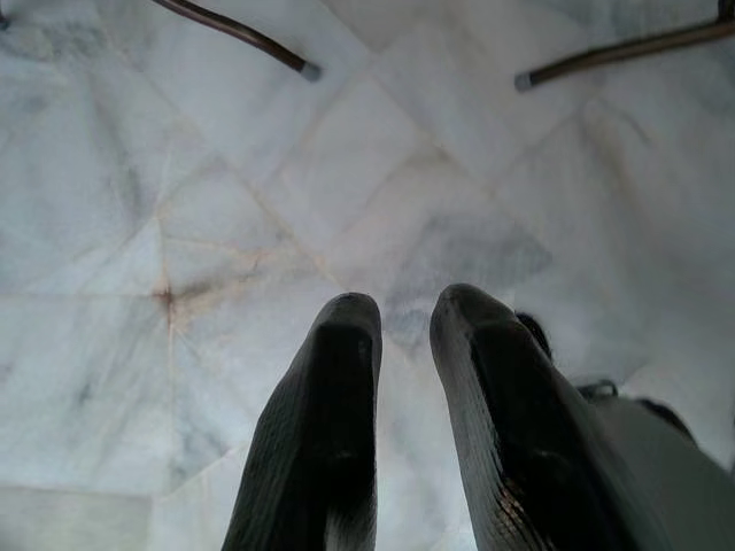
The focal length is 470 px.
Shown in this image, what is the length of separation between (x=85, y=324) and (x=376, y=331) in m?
0.861

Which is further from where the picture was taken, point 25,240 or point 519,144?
point 25,240

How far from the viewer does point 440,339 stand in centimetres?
9.4

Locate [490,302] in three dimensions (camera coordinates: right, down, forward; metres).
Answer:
(0.023, 0.005, 0.088)

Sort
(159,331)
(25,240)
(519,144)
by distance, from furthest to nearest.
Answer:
1. (25,240)
2. (159,331)
3. (519,144)

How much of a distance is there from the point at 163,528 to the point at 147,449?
4.85 inches

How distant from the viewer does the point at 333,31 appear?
2.460 ft

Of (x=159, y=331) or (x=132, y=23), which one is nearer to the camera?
(x=159, y=331)

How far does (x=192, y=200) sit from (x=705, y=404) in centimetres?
80.7

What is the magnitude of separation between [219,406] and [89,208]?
1.405 feet

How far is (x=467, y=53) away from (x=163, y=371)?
69.1 cm

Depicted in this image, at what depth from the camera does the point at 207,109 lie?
79.0 centimetres

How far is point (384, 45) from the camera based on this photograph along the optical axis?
731 millimetres

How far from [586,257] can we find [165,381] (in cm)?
66.5

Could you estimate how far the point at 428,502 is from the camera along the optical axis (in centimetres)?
65.6

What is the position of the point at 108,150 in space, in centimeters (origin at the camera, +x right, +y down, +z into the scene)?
(-46.7, -22.6, 82.7)

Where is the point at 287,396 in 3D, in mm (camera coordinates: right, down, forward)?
(-12, 17, 67)

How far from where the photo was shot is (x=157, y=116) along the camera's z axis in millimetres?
813

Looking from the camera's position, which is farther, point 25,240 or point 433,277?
point 25,240

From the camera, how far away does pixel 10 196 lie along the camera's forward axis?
33.90 inches

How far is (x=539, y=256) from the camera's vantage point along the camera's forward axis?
659 mm

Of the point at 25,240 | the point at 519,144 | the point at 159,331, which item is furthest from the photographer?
the point at 25,240

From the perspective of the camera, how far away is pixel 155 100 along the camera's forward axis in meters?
0.819
